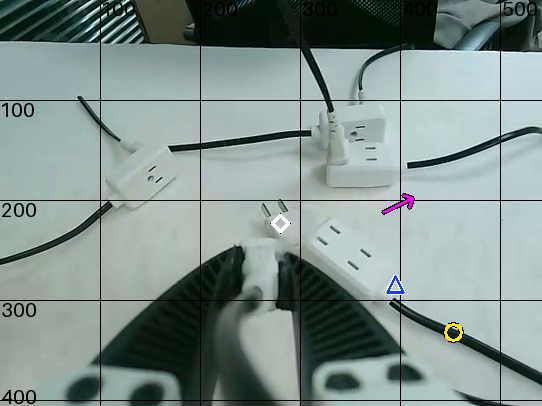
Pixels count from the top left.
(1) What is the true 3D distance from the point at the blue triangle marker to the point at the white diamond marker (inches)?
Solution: 3 inches.
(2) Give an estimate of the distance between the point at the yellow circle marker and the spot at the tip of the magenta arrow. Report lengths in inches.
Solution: 4 inches.
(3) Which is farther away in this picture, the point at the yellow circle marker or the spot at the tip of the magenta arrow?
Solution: The spot at the tip of the magenta arrow.
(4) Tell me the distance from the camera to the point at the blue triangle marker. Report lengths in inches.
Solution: 9 inches.
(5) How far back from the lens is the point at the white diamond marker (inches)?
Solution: 10 inches.
